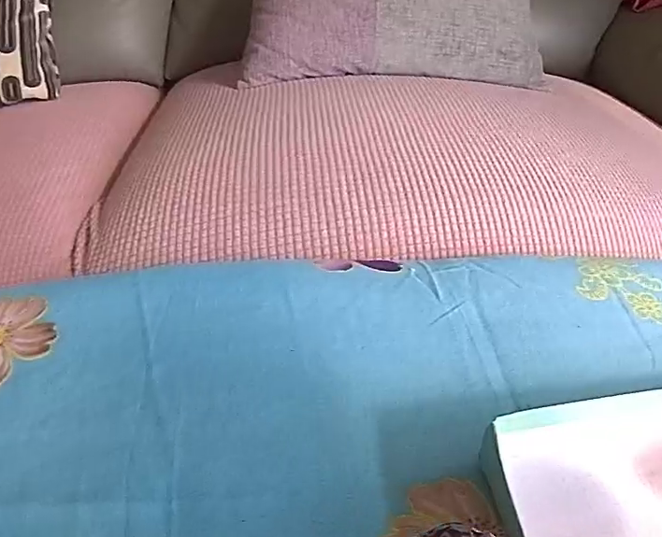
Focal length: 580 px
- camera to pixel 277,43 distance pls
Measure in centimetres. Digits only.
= 69.3
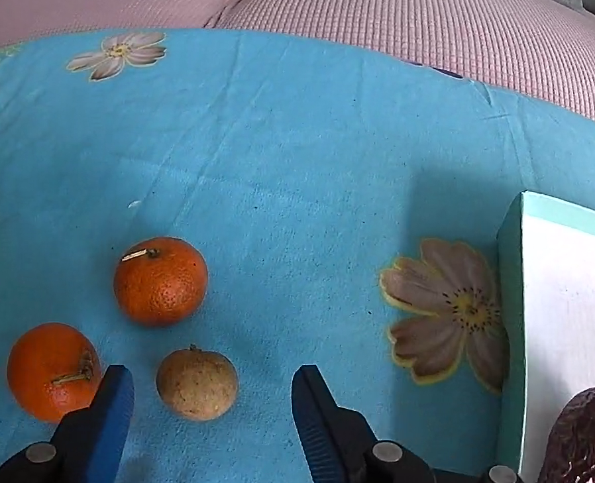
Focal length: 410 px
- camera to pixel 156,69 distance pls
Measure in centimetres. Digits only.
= 27.0
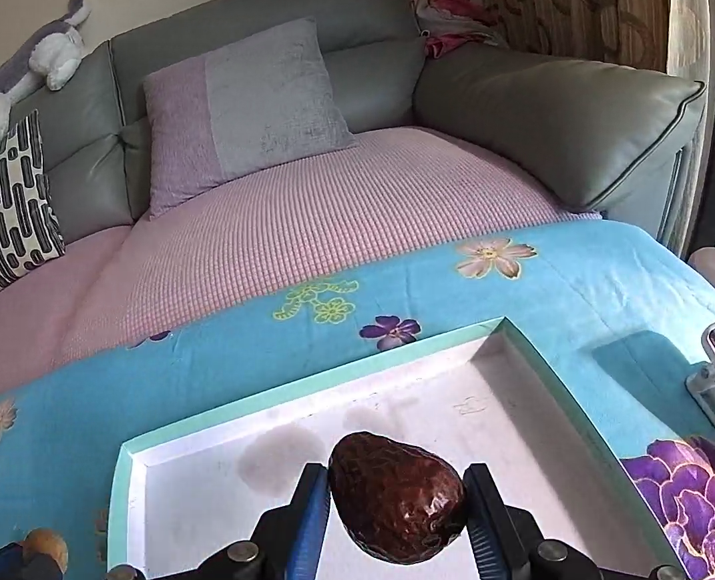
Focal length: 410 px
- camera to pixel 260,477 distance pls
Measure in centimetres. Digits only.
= 23.7
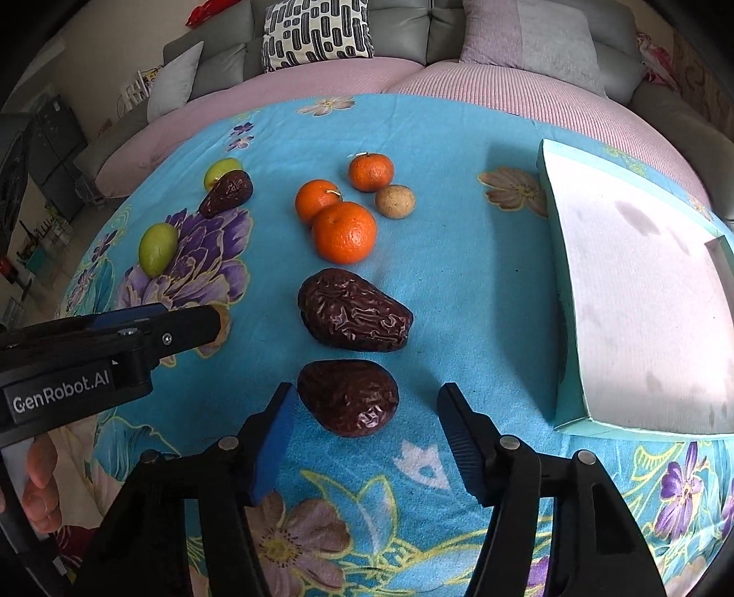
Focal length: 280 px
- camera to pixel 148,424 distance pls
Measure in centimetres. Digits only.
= 12.9
